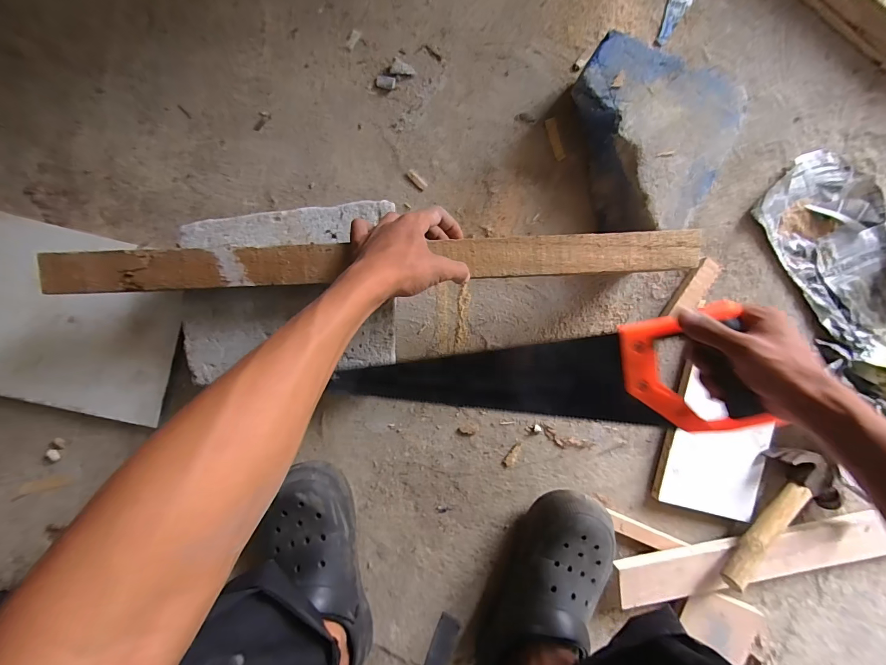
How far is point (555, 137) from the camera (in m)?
0.512
